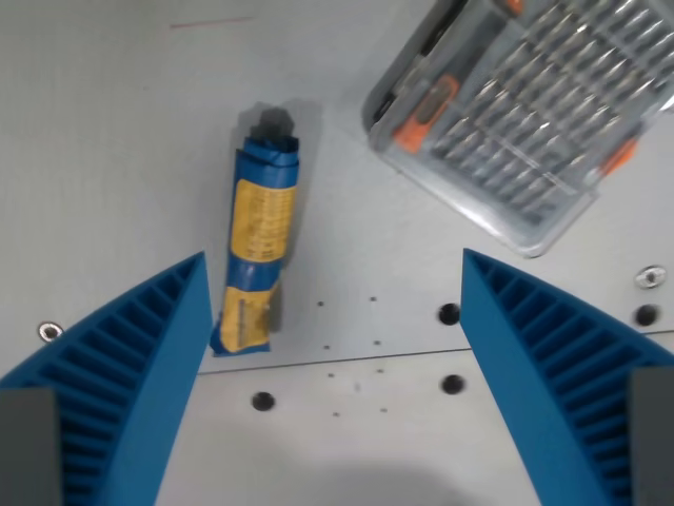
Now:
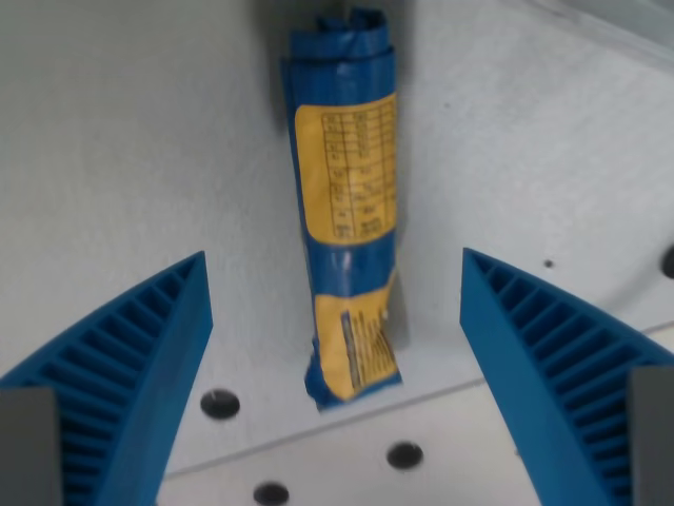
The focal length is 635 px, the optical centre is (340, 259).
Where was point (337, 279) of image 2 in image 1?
[242, 279]
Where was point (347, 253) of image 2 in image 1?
[251, 266]
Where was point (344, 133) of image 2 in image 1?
[263, 201]
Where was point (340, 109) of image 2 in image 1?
[263, 188]
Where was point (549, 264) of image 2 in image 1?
[373, 299]
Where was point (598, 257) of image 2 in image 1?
[401, 301]
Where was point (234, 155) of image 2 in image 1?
[198, 192]
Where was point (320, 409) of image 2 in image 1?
[214, 356]
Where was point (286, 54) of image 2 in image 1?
[242, 145]
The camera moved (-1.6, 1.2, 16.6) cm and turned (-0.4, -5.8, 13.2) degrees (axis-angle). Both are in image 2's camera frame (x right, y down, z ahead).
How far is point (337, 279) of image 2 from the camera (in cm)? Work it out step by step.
Match in image 1: (242, 279)
Lens distortion: small
Corrected for the turn = (242, 279) rotated by (0.4, 5.8, -13.2) degrees = (313, 289)
Disparity in x = 313 - 337 = -24 px
Pixels from centre = 313 - 340 = -27 px
Depth = (focal length * move right - pixels from centre * move ahead) / disparity = (635 * (-1.6) - (-27) * 16.6) / (-24) = (-1016 - (-448.2)) / (-24) = -567.8 / (-24) = 23.7 cm
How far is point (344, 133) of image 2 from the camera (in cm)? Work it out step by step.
Match in image 1: (263, 201)
Lens distortion: small
Corrected for the turn = (263, 201) rotated by (0.4, 5.8, -13.2) degrees = (315, 209)
Disparity in y = 209 - 133 = 76 px
Pixels from centre = 209 - 259 = -50 px
Depth = (focal length * move down - pixels from centre * move ahead) / disparity = (635 * 1.2 - (-50) * 16.6) / 76 = (762 - (-830)) / 76 = 1592 / 76 = 20.9 cm
